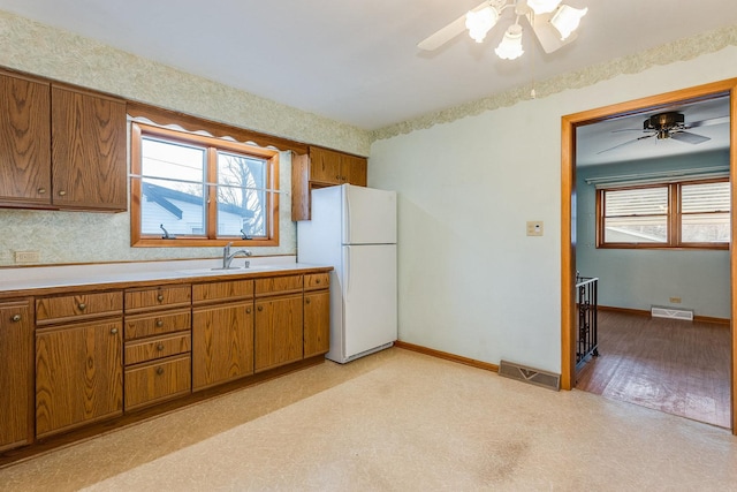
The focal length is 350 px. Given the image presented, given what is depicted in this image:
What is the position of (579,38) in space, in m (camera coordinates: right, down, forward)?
(1.31, -1.28, 2.19)

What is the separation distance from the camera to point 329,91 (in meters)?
2.95

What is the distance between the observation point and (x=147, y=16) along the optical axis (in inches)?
77.0

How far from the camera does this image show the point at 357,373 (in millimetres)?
3029

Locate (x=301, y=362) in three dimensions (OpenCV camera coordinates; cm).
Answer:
(-60, 103, 315)

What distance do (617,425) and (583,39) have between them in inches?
94.2

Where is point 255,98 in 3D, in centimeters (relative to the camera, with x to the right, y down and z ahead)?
(-96, -125, 300)

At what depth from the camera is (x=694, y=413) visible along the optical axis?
232 centimetres

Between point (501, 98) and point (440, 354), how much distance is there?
237 cm

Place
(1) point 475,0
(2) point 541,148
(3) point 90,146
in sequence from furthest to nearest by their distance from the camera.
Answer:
(2) point 541,148 → (3) point 90,146 → (1) point 475,0

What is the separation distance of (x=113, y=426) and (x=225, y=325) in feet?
2.74

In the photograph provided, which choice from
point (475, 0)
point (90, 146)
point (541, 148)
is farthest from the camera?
point (541, 148)

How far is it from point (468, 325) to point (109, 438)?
2715 millimetres

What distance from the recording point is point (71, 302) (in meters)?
1.93

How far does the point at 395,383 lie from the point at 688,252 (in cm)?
496

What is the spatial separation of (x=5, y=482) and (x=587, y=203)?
709 cm

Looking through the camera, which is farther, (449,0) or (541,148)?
(541,148)

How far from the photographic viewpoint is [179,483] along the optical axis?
1.67m

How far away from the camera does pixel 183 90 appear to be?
2.59m

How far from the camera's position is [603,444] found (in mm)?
1979

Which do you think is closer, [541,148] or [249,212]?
[541,148]

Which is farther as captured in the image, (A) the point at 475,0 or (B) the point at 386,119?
(B) the point at 386,119

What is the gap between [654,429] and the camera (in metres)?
2.13
